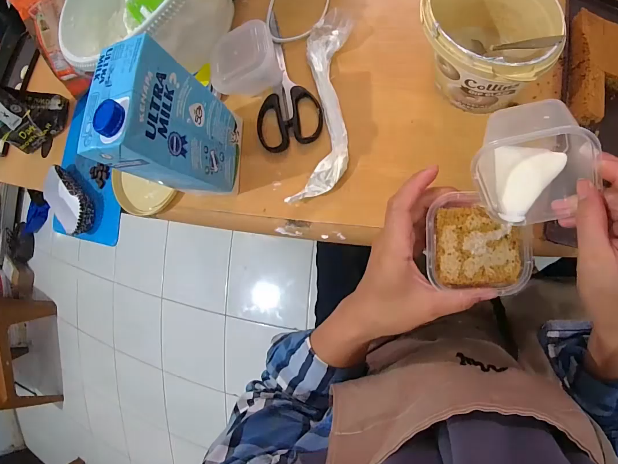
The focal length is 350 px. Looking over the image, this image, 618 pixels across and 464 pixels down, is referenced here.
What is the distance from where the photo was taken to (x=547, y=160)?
197 mm

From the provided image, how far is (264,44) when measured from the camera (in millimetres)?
339

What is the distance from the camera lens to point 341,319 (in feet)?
0.975

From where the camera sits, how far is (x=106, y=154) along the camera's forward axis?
23.4 cm

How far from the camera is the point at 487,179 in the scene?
21.1 centimetres

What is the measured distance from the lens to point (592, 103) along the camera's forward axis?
256mm

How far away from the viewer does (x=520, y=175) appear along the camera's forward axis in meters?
0.204

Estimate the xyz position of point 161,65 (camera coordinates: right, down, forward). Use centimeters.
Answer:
(-13.0, -12.8, 25.1)

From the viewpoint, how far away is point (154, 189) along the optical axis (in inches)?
16.77

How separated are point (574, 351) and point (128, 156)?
1.351 feet

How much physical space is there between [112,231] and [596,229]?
0.530m

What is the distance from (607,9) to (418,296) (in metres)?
0.464

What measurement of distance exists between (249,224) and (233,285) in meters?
0.813

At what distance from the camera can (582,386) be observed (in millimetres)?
219

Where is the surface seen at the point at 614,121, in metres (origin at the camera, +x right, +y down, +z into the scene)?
(0.351, -0.123, 0.282)

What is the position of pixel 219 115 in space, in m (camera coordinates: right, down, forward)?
(-0.098, -0.117, 0.349)
